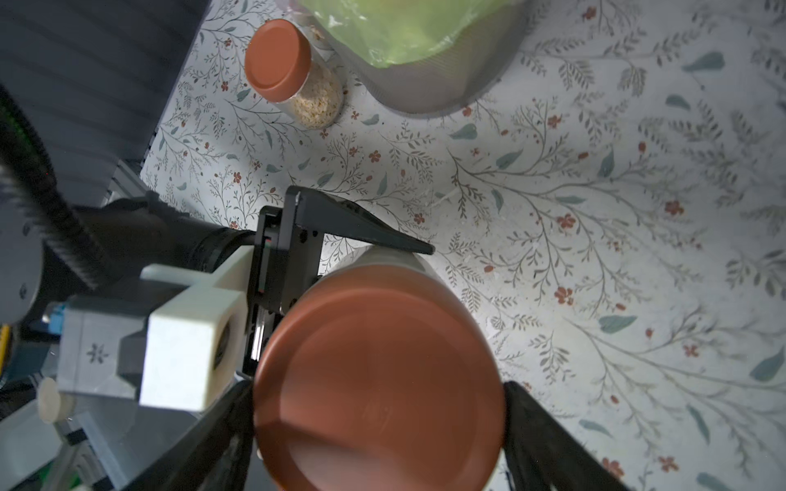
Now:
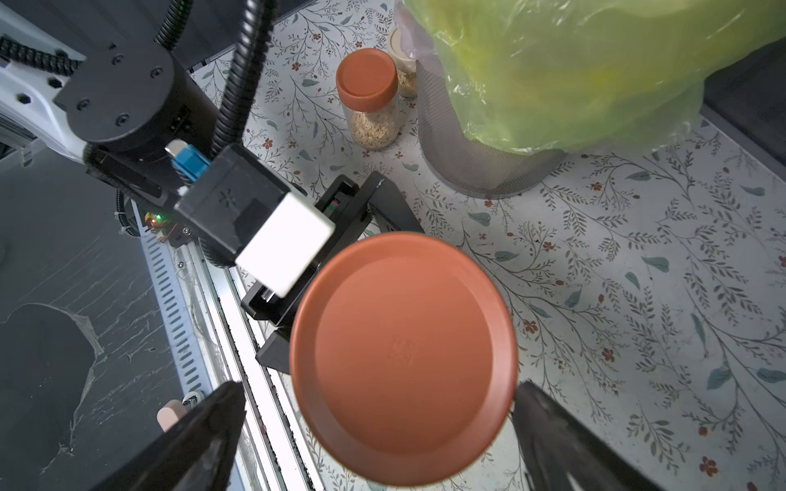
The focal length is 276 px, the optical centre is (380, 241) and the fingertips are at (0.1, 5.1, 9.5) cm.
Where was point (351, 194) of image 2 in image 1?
[278, 224]
